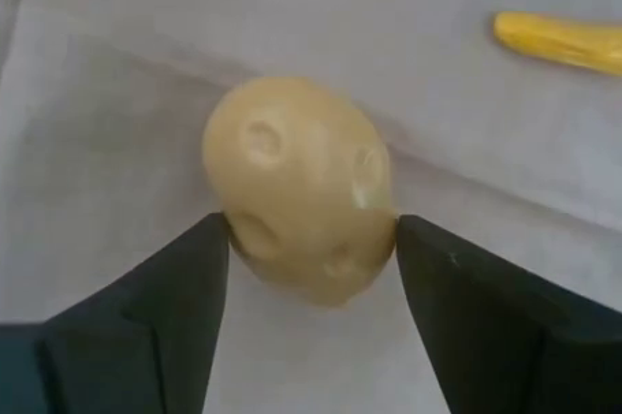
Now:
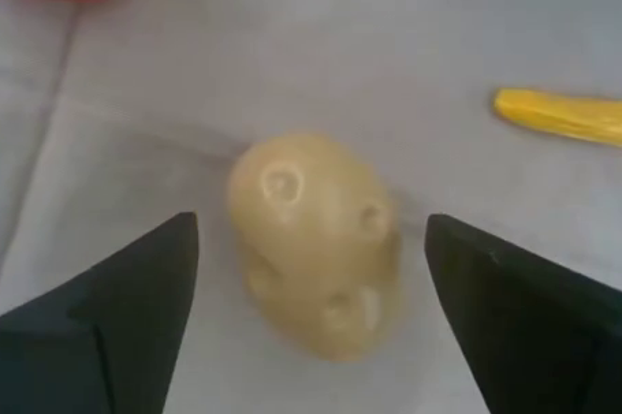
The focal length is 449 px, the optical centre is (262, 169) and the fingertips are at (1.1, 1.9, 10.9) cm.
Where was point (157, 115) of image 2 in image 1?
[131, 31]
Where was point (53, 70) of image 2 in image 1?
out of view
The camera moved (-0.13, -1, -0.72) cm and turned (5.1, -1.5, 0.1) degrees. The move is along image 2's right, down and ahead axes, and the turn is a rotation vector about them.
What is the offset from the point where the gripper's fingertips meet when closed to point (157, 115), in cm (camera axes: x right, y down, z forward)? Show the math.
Match in image 1: (131, 31)
Lens distortion: small
Corrected for the turn = (131, 31) rotated by (-5.1, 1.5, -0.1) degrees = (146, 75)
Shift in y = 75 − 115 = -40 px
Pixels from centre = 75 − 169 = -94 px
Depth = (focal length × move down − pixels from centre × move ahead) / shift = (449 × (-1) − (-94) × (-0.72)) / (-40) = (-449 − 67.68) / (-40) = -516.68 / (-40) = 12.9 cm
Right of the camera = (x − centre x) × depth / focal length = (157 − 262) × 12.9 / 449 = -3.0 cm
Down from the camera = (y − centre y) × depth / focal length = (115 − 169) × 12.9 / 449 = -1.6 cm
Offset = (right, down, depth) − fingertips = (-3.0, -1.6, 12.9) − (1.1, 1.9, 10.9) = (-4.1, -3.5, 2.0) cm
Is that point where the fingertips would close? no
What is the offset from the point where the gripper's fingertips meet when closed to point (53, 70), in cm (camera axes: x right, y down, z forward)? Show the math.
Match in image 1: out of view, so can't triangulate
Estimated depth ≈ 11.8 cm
Right of the camera = (x − centre x) × depth / focal length = (53 − 262) × 11.8 / 449 = -5.5 cm
Down from the camera = (y − centre y) × depth / focal length = (70 − 169) × 11.8 / 449 = -2.6 cm
Offset = (right, down, depth) − fingertips = (-5.5, -2.6, 11.8) − (1.1, 1.9, 10.9) = (-6.6, -4.5, 0.9) cm
Is that point where the fingertips would close? no
